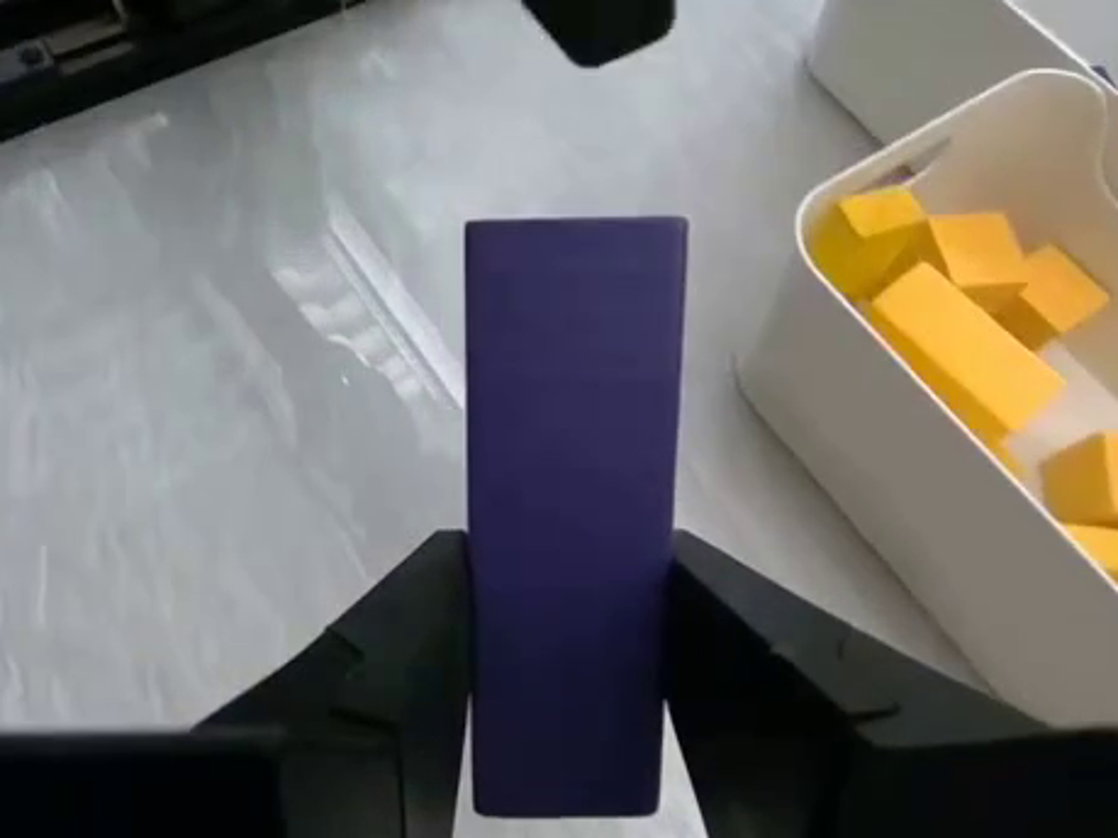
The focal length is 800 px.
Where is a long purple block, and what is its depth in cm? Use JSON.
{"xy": [573, 417], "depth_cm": 9.2}
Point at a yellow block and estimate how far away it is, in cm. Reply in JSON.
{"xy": [970, 317], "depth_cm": 26.5}
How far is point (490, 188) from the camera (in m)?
0.343
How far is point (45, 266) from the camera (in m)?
0.317
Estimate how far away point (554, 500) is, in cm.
9.3
